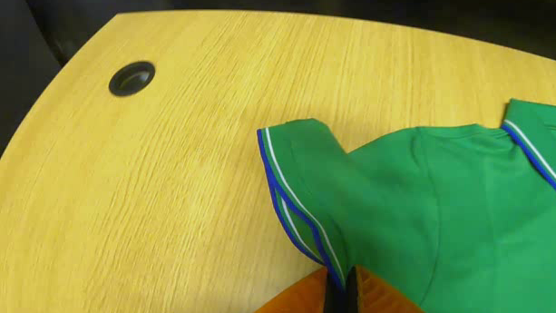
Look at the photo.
distance from camera to the green polo shirt @ (x=512, y=255) ... 6 inches
farther from viewpoint the spot at pixel (x=414, y=49) vs the spot at pixel (x=541, y=289) ... the spot at pixel (x=414, y=49)
the spot at pixel (x=495, y=132)/the spot at pixel (x=477, y=294) farther from lens ... the spot at pixel (x=495, y=132)
measured depth of the spot at pixel (x=188, y=236) ... 8 inches
distance from camera to the spot at pixel (x=429, y=256) ... 6 inches
measured distance the green polo shirt @ (x=512, y=255) to the spot at pixel (x=188, y=236) ... 9 inches
measured depth of the spot at pixel (x=397, y=280) ... 6 inches
